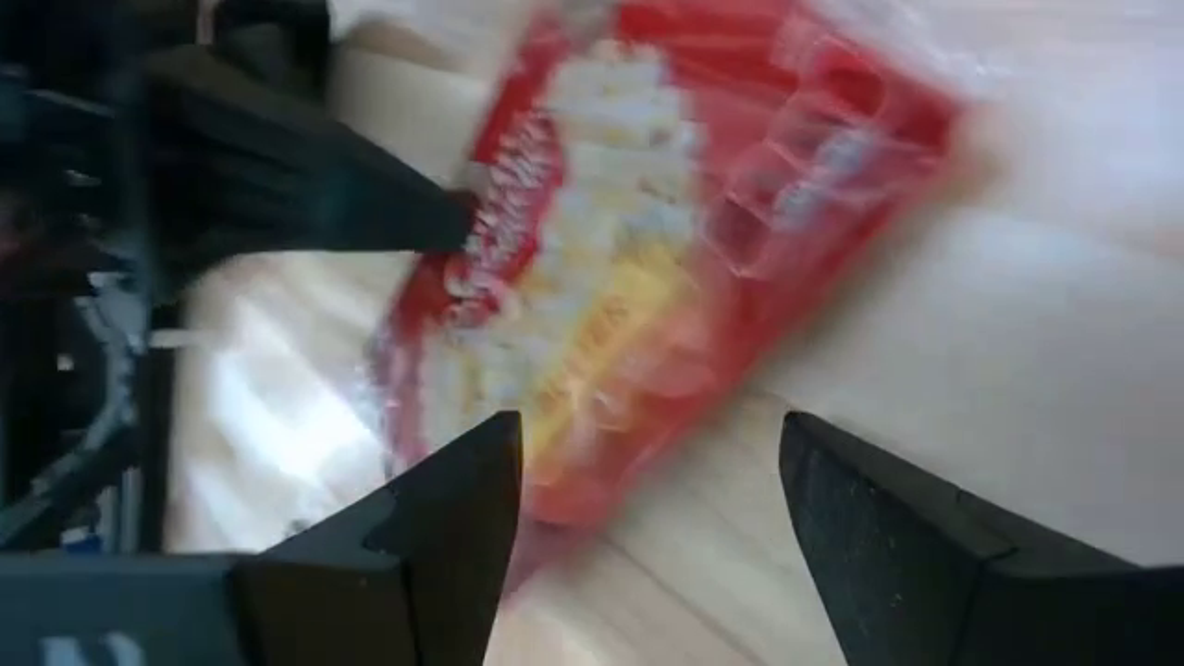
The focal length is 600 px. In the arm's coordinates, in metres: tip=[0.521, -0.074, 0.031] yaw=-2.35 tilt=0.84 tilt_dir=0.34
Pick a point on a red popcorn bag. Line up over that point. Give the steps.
Red popcorn bag: pixel (713, 141)
Spot straight below the gripper: (723, 422)
Offset right in the picture ≈ -0.002 m
Offset up in the picture ≈ 0.057 m
Picture right, in the arm's axes = (cos(yaw), sin(yaw)) = (cos(-2.35), sin(-2.35)) = (-0.703, -0.711)
Picture up, in the arm's axes = (-sin(yaw), cos(yaw)) = (0.711, -0.703)
Move = offset right × picture right + offset up × picture up = -0.002 × (-0.703, -0.711) + 0.057 × (0.711, -0.703) = (0.042, -0.039) m
New position = tip + move = (0.521, -0.074) + (0.042, -0.039) = (0.563, -0.113) m
Length of the move = √(0.042² + (-0.039)²) = 0.057 m
Lined up to begin with (within 0.02 m)? 0.057 ≥ 0.02, so no
